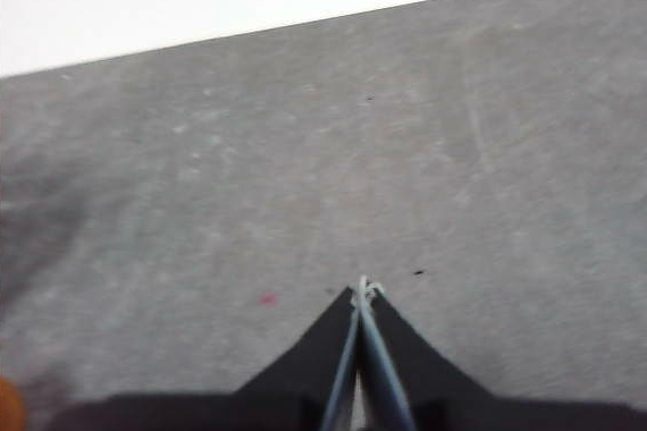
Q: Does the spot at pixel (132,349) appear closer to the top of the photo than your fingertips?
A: no
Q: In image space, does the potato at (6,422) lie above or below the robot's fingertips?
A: below
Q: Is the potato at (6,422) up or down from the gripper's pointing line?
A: down
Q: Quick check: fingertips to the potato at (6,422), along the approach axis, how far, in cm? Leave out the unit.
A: 6.4
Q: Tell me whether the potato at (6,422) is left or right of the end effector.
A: left
